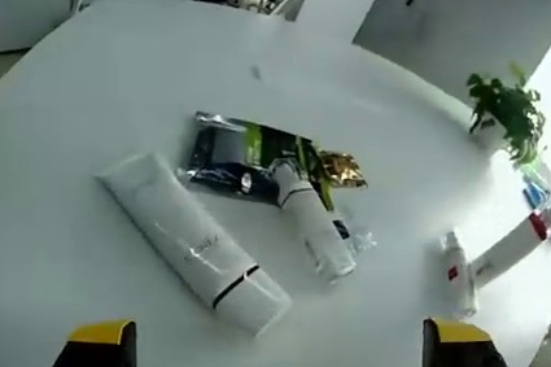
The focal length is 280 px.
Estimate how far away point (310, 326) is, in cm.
19.6
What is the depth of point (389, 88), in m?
0.720
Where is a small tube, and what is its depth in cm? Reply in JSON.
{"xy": [298, 200], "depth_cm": 24.1}
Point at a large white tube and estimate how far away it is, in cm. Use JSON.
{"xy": [204, 254], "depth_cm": 17.8}
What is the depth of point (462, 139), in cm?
73.5
